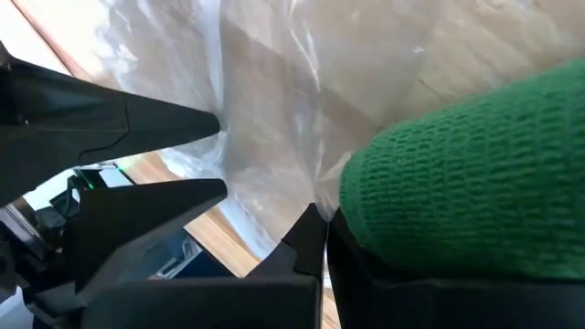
<question>Report the depth value at point (514,73).
Options: 6.5 cm | 3.7 cm</question>
<answer>6.5 cm</answer>
<question>How far into the scene is point (58,136), counting from the camera?
Options: 5.6 cm | 10.2 cm | 33.0 cm | 18.3 cm</question>
<answer>10.2 cm</answer>
<question>Work out which of point (488,26) and point (523,287) is closer to the camera.
Options: point (523,287) | point (488,26)</question>
<answer>point (523,287)</answer>
<question>Does the camera see point (441,119) at a greater distance than point (69,306)?
Options: No | Yes</question>
<answer>No</answer>
<question>What's the distance from my viewpoint to point (13,119)?
Options: 30.6 cm | 14.6 cm | 10.1 cm | 21.2 cm</question>
<answer>10.1 cm</answer>
